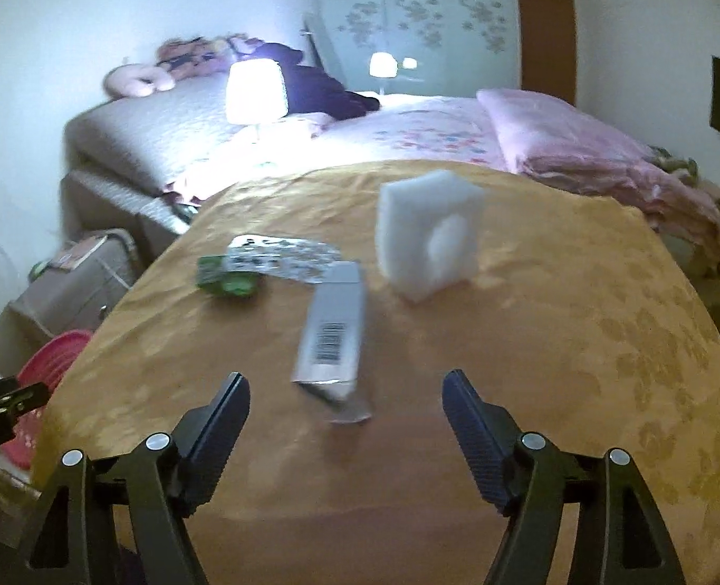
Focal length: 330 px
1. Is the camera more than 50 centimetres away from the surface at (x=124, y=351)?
No
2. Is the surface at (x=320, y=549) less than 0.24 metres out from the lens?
Yes
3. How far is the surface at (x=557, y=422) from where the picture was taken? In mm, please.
151 millimetres
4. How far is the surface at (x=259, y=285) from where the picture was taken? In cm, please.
25.4 centimetres
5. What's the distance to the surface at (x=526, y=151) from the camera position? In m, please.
0.677 metres
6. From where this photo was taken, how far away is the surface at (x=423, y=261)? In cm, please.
20.9 centimetres
